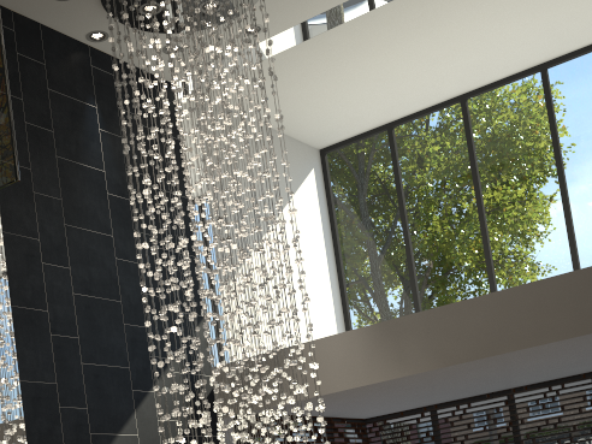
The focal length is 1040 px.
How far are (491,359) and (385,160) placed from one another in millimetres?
3906

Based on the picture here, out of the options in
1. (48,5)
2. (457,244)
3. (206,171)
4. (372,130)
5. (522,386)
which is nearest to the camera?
(206,171)

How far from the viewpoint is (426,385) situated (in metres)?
9.37

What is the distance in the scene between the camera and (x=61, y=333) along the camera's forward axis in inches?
311

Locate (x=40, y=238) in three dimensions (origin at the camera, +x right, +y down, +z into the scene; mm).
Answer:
(-1951, 130, 8031)

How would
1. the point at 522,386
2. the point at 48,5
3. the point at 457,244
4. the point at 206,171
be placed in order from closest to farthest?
the point at 206,171, the point at 48,5, the point at 522,386, the point at 457,244

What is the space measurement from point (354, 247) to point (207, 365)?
3063 mm

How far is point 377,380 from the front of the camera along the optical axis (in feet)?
28.8

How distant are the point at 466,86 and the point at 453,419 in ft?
11.2

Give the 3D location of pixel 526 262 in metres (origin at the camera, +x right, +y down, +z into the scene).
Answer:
(2.32, 0.43, 10.72)

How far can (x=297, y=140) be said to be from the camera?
39.2 feet

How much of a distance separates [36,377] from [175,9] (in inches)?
128

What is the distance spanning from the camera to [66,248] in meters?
8.25

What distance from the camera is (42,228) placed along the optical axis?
8090 millimetres

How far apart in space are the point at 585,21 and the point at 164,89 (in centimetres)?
446

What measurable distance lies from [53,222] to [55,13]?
1683 mm

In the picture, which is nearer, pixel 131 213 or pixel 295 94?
pixel 131 213

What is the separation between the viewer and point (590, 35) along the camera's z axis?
10610 millimetres

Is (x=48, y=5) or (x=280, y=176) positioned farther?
(x=280, y=176)

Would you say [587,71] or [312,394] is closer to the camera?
[312,394]

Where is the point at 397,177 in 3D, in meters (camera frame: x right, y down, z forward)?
(1.10, -0.45, 11.69)

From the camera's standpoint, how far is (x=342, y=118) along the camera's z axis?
1157 centimetres

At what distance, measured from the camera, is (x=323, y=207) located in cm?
1202
